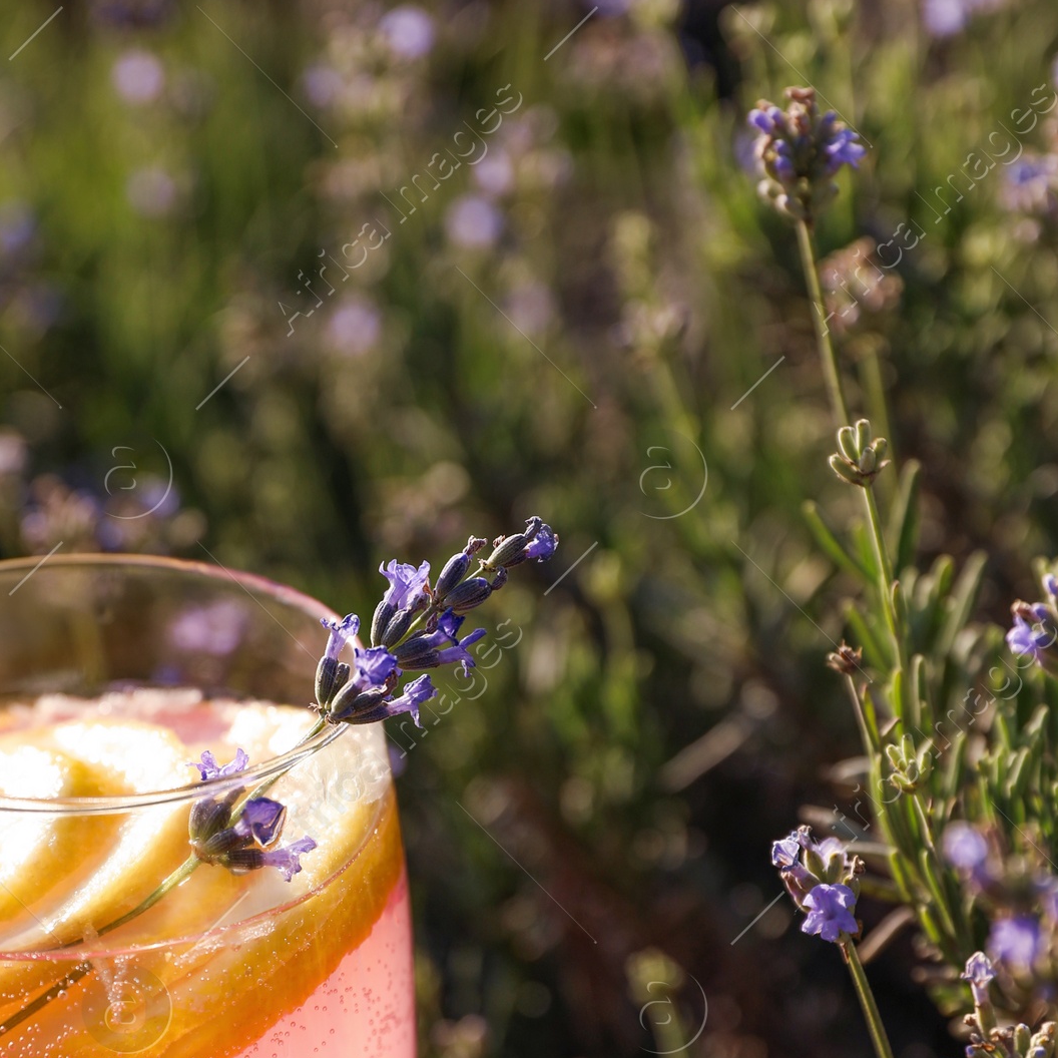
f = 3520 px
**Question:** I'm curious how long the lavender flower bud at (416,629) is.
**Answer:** Approximately 3 cm.

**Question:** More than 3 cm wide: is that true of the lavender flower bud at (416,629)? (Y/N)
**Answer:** N

